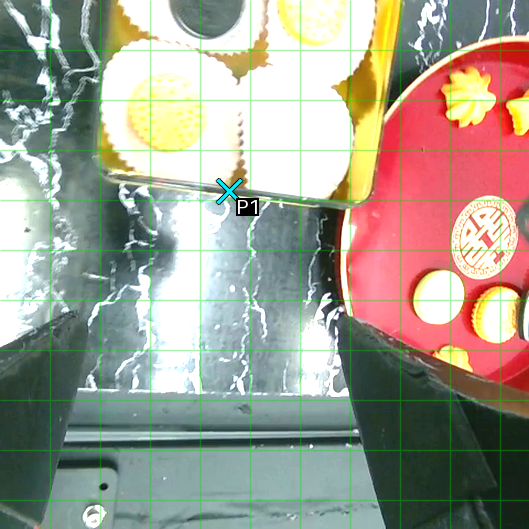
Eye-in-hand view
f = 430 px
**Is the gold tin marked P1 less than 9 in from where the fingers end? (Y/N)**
Y

